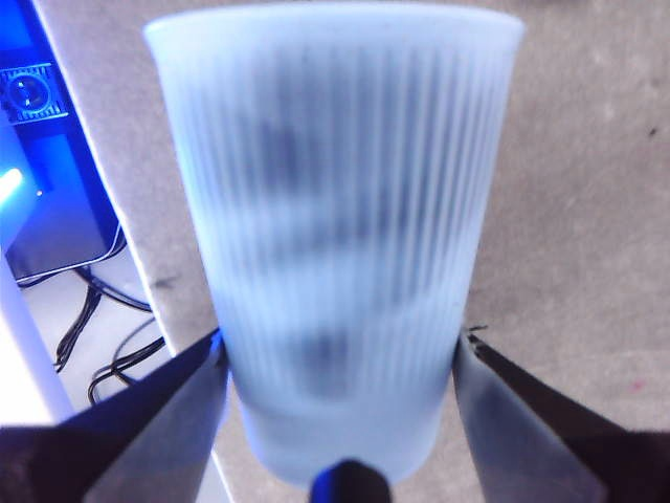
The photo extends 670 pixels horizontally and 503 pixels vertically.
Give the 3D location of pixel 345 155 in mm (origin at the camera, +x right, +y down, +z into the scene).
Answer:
(0, -14, 72)

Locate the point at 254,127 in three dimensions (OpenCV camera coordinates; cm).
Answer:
(-1.3, -1.9, 7.1)

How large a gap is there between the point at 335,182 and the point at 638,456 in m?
0.057

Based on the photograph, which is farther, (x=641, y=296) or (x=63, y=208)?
(x=63, y=208)

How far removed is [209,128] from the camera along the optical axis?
7.6 cm

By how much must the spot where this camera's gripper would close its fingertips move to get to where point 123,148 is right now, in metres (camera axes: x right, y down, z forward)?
(-0.078, -0.062, 0.035)

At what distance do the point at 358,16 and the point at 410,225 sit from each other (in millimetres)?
34

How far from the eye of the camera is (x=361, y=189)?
7.6 cm

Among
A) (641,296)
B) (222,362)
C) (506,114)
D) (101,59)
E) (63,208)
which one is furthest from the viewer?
(63,208)

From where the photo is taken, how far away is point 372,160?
73mm

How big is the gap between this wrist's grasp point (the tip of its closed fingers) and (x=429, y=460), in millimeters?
167

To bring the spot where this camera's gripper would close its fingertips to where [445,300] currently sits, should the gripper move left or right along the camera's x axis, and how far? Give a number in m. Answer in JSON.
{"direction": "right", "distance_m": 0.021}

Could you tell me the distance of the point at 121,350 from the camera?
3.126ft

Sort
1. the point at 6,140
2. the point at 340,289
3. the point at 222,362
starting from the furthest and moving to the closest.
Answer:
the point at 6,140 > the point at 222,362 > the point at 340,289

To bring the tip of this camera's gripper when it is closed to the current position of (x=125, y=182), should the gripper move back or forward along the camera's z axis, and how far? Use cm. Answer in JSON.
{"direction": "forward", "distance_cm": 3.9}

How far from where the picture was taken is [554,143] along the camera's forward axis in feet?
0.734

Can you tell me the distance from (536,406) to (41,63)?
0.740 m

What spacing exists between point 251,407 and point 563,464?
69 mm

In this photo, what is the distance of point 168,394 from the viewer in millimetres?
91

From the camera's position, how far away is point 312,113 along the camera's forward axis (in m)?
0.069

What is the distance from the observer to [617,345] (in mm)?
281

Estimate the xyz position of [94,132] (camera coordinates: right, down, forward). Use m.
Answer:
(-0.086, -0.041, 0.165)

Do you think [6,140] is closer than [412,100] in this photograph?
No

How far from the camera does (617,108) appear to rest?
229 mm

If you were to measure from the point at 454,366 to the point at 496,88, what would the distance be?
0.239 ft

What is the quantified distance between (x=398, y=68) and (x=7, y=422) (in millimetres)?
218
